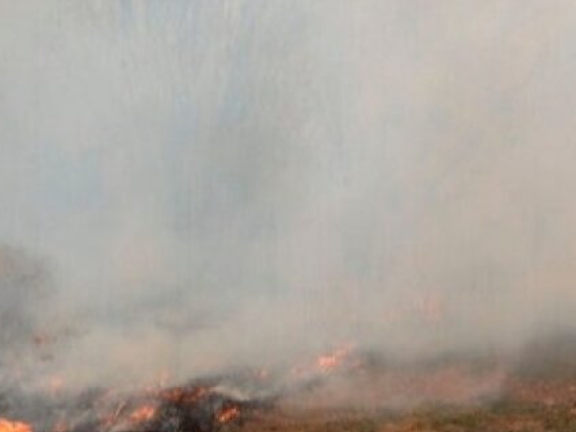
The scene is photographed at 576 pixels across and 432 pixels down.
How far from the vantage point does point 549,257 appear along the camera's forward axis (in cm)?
2030

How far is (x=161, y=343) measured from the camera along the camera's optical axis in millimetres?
13767

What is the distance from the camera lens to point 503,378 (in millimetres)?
13597

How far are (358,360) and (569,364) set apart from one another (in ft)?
8.50

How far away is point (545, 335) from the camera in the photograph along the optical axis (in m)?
17.2

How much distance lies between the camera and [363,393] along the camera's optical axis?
13.0m

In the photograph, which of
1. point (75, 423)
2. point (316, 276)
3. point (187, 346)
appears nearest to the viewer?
point (75, 423)

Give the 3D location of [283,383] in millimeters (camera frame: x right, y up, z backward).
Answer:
(-49, -1915, -13309)

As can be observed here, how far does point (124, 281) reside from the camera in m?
15.7

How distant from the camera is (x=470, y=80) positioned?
2224cm

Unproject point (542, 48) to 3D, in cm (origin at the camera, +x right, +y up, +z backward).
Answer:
(474, 313, -2257)

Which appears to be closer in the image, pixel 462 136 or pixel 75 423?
pixel 75 423

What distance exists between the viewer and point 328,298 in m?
18.2

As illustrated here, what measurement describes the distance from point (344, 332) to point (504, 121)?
23.1 ft

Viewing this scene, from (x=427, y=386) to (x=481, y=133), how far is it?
9422mm

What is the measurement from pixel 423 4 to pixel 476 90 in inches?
75.7

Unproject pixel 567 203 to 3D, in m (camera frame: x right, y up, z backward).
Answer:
(4.94, 0.20, -21.38)

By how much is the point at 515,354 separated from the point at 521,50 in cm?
859

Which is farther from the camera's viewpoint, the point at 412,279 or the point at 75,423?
the point at 412,279

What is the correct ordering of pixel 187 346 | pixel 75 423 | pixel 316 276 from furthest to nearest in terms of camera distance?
1. pixel 316 276
2. pixel 187 346
3. pixel 75 423

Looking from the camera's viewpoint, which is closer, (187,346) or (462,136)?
(187,346)

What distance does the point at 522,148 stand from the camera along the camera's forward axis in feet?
71.7

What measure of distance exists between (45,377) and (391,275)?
9.45 m
